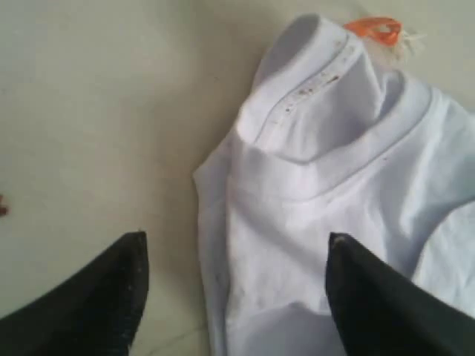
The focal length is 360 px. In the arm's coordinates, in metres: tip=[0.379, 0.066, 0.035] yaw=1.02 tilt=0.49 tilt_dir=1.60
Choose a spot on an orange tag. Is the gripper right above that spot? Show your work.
Orange tag: pixel (374, 29)
Spot straight below the gripper: (188, 217)
Offset right in the image ≈ 0.111 m
Offset up in the image ≈ 0.098 m
Image right, in the arm's axes = (cos(yaw), sin(yaw)) = (cos(1.02), sin(1.02)) = (0.523, 0.852)
Image up, in the arm's axes = (-sin(yaw), cos(yaw)) = (-0.852, 0.523)
Move = offset right × image right + offset up × image up = 0.111 × (0.523, 0.852) + 0.098 × (-0.852, 0.523) = (-0.025, 0.146) m
New position = tip + move = (0.379, 0.066) + (-0.025, 0.146) = (0.354, 0.212) m
Distance to move = √((-0.025)² + 0.146²) = 0.148 m
Lined up (within 0.02 m)? 0.148 ≥ 0.02, so no
